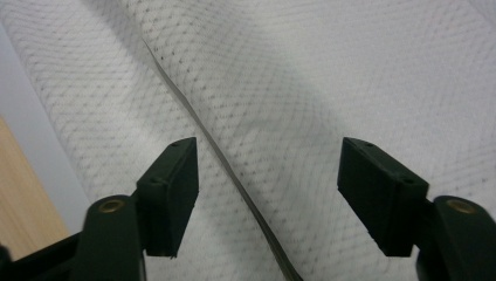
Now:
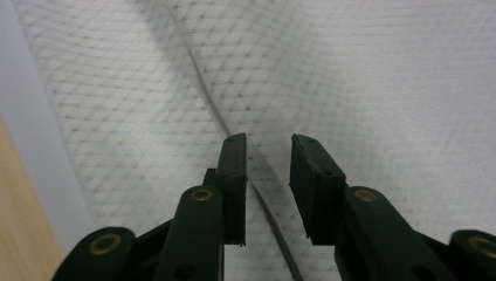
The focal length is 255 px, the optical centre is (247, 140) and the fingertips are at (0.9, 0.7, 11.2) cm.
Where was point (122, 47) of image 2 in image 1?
[89, 43]
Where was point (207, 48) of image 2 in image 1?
[155, 33]
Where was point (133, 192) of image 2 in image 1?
[120, 166]
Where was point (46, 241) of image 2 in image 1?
[47, 217]
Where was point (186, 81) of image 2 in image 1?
[151, 71]
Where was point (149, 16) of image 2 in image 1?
[107, 17]
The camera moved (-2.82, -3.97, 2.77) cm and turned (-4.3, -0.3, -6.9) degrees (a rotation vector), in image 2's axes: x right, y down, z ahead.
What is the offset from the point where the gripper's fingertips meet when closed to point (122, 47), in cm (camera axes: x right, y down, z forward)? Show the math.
Match in image 1: (89, 43)
Lens distortion: small
Corrected for the turn = (89, 43) rotated by (4.3, 0.3, 6.9) degrees = (100, 2)
Parallax in y = 2 − 47 = -45 px
Pixels from centre = 2 − 140 = -138 px
Depth = (focal length × move down − pixels from centre × move ahead) ÷ parallax = (255 × (-3.97) − (-138) × 2.77) ÷ (-45) = (-1012.35 − (-382.26)) ÷ (-45) = -630.09 ÷ (-45) = 14.0 cm
Right of the camera = (x − centre x) × depth ÷ focal length = (122 − 247) × 14.0 ÷ 255 = -6.9 cm
Down from the camera = (y − centre y) × depth ÷ focal length = (47 − 140) × 14.0 ÷ 255 = -5.1 cm
From the fingertips = (right, down, depth) − fingertips = (-6.9, -5.1, 14.0) − (0.9, 0.7, 11.2) = (-7.8, -5.8, 2.8) cm
Would closing now pinch that exact spot? no
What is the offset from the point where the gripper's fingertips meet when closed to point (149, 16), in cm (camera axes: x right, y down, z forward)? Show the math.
Match in image 1: (107, 17)
Lens distortion: small
Corrected for the turn = (107, 17) rotated by (4.3, 0.3, 6.9) degrees = (120, -24)
Parallax in y = -24 − 16 = -40 px
Pixels from centre = -24 − 140 = -164 px
Depth = (focal length × move down − pixels from centre × move ahead) ÷ parallax = (255 × (-3.97) − (-164) × 2.77) ÷ (-40) = (-1012.35 − (-454.28)) ÷ (-40) = -558.07 ÷ (-40) = 14.0 cm
Right of the camera = (x − centre x) × depth ÷ focal length = (149 − 247) × 14.0 ÷ 255 = -5.4 cm
Down from the camera = (y − centre y) × depth ÷ focal length = (16 − 140) × 14.0 ÷ 255 = -6.8 cm
From the fingertips = (right, down, depth) − fingertips = (-5.4, -6.8, 14.0) − (0.9, 0.7, 11.2) = (-6.3, -7.5, 2.8) cm
Would closing now pinch that exact spot? no
